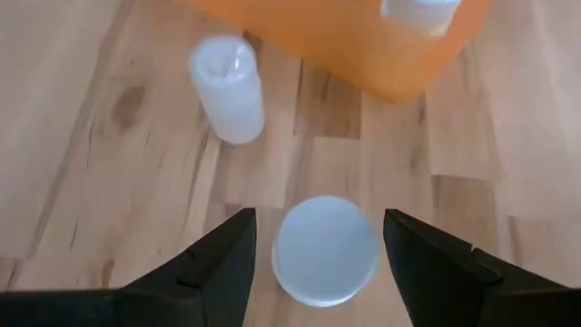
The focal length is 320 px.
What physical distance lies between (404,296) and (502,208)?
13.1 cm

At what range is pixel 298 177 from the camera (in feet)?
0.63

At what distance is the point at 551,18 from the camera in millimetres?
243

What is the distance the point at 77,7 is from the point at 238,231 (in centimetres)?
25.2

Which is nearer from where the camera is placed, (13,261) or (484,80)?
(13,261)

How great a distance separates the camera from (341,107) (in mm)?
210

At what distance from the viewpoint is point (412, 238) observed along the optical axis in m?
0.08

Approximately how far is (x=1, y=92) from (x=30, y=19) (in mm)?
64

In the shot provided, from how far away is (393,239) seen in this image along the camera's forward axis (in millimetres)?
96

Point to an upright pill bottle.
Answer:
[325, 249]

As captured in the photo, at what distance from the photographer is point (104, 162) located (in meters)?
0.19

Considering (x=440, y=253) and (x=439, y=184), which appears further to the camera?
(x=439, y=184)

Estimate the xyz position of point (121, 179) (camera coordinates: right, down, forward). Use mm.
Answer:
(-101, 10, 189)

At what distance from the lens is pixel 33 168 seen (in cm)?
19.1

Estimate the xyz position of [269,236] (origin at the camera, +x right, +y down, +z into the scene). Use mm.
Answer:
(-11, 41, 177)

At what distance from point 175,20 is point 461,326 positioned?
0.25m

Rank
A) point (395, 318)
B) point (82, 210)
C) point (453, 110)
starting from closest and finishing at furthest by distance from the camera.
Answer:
point (395, 318) < point (82, 210) < point (453, 110)

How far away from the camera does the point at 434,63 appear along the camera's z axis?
0.17 meters
